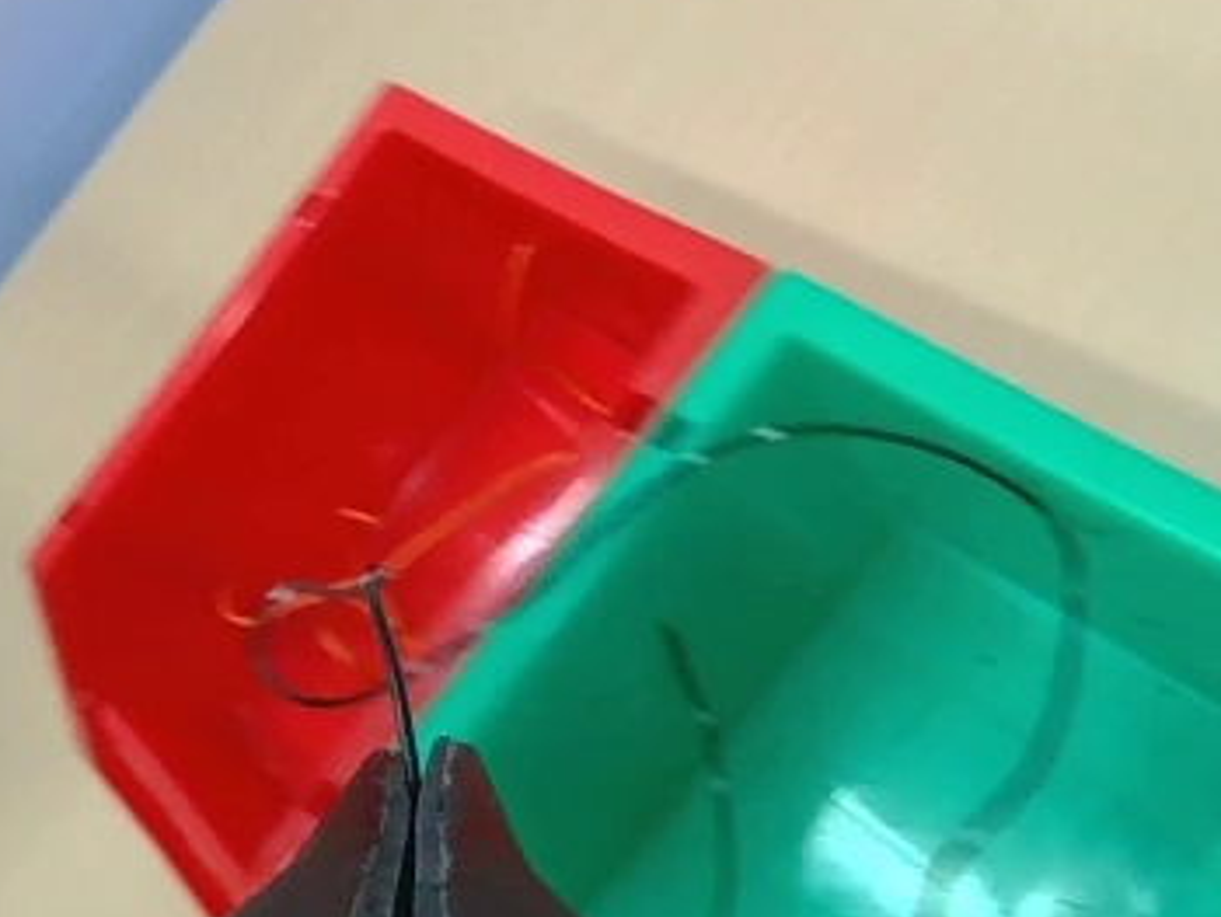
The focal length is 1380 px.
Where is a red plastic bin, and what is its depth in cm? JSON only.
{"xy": [416, 388], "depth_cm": 34.6}
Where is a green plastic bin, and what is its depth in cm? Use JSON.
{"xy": [859, 597], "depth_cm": 28.5}
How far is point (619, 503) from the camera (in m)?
0.237
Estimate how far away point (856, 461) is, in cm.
25.5
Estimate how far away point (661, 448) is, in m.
0.236
